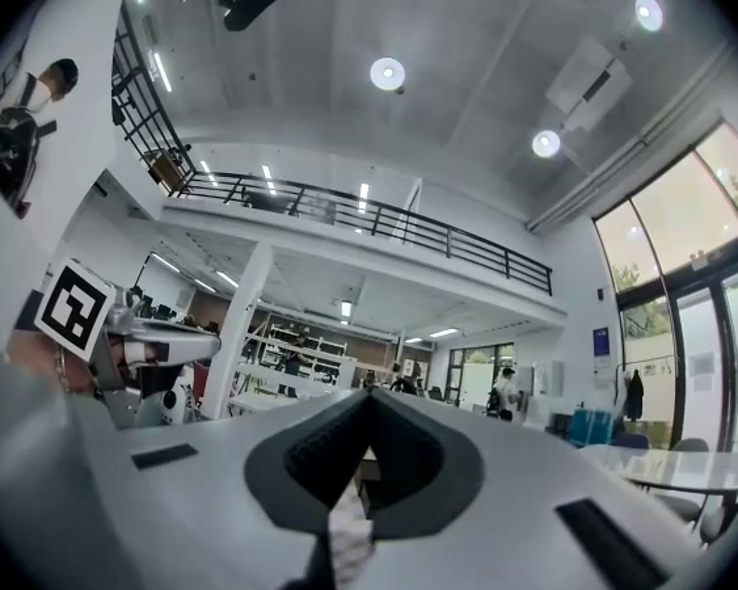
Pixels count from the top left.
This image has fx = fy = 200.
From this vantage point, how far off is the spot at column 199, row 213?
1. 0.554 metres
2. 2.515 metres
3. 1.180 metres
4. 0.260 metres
2
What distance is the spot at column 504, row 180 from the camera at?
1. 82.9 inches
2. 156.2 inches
2
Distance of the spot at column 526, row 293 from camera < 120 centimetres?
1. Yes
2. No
2
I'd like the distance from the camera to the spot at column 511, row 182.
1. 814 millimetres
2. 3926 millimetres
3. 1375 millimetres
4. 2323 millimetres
2
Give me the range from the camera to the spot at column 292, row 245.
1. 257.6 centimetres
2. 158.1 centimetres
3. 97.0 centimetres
1
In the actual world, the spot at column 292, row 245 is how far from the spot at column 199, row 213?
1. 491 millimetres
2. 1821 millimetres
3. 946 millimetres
2
